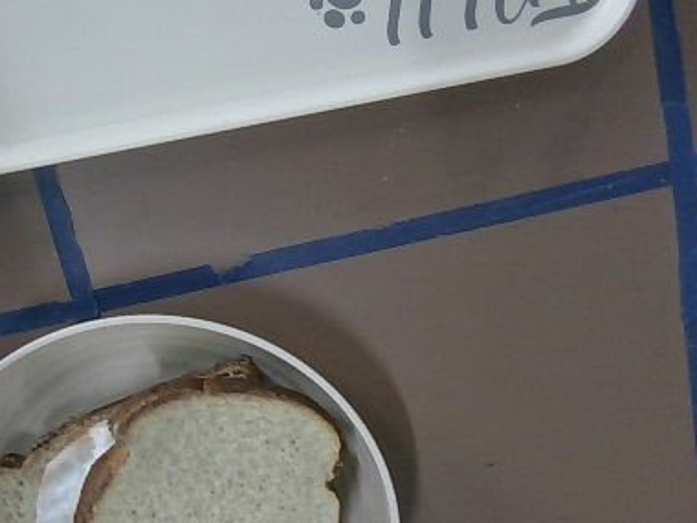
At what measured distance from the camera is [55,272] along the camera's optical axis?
34.2 centimetres

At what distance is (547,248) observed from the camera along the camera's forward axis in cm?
35.0

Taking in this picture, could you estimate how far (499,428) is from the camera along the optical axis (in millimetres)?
368

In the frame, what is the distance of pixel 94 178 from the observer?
33.4 cm

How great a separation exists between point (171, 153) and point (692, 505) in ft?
0.886

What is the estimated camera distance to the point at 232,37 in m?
0.322

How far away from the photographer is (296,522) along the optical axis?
0.344m

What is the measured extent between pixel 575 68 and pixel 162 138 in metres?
0.159

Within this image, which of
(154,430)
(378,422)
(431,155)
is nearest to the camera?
(154,430)

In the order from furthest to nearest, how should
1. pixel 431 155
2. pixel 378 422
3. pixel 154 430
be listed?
pixel 378 422 > pixel 431 155 > pixel 154 430

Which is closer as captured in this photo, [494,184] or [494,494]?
[494,184]

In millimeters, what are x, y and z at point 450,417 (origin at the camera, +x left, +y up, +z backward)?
(-43, -67, -367)

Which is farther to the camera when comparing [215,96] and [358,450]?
[358,450]

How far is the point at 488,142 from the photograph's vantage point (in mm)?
339

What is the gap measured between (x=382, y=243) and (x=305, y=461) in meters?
0.093

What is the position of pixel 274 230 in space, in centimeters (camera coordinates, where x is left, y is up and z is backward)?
(3.0, 1.3, -34.3)

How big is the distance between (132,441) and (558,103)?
0.208m

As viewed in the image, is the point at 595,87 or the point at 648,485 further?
the point at 648,485

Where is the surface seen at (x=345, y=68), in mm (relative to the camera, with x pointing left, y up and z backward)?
(1, 73, -327)

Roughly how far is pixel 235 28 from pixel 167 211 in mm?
76

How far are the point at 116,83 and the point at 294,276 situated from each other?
0.103 metres

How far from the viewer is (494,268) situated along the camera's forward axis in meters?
0.351

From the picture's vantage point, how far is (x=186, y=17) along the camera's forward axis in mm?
319
